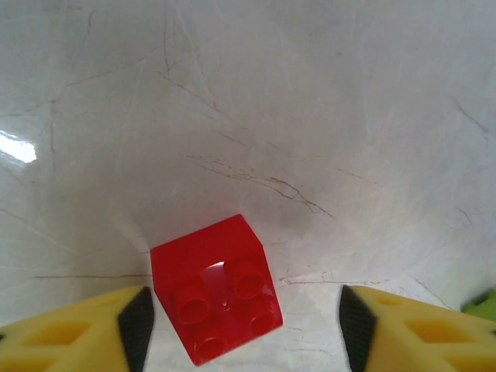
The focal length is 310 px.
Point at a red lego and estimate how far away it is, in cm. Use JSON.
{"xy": [212, 280], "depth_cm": 8.4}
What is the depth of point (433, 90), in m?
0.107
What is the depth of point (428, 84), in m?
0.105
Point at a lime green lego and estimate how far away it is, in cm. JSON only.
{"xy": [483, 309], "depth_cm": 16.4}
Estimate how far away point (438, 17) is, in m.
0.097
